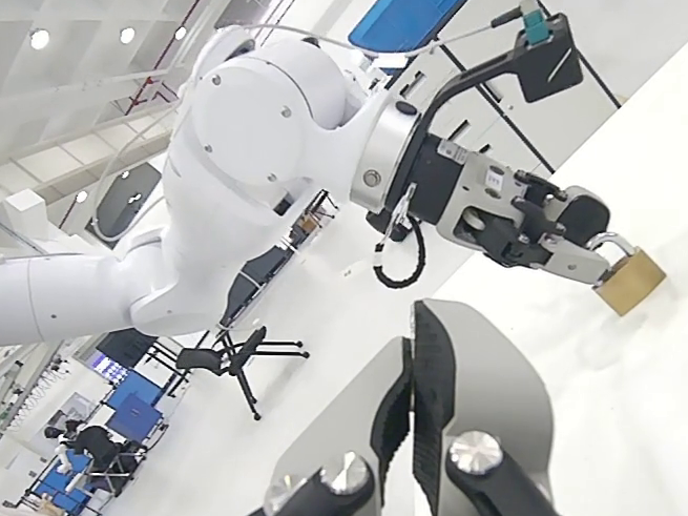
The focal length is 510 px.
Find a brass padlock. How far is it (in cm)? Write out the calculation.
Position in the image: (632, 277)
Opposite edges: (596, 292), (639, 249)
Size in pixels = √((639 − 596)² + (292 − 249)²) = 61 px
Actual size ≈ 4.1 cm
Depth = focal length × actual size ÷ size in pixels = 510 × 4.1 ÷ 61 = 34.3 cm
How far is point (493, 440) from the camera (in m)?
0.085
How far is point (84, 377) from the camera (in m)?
4.475
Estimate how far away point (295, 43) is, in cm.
30.8
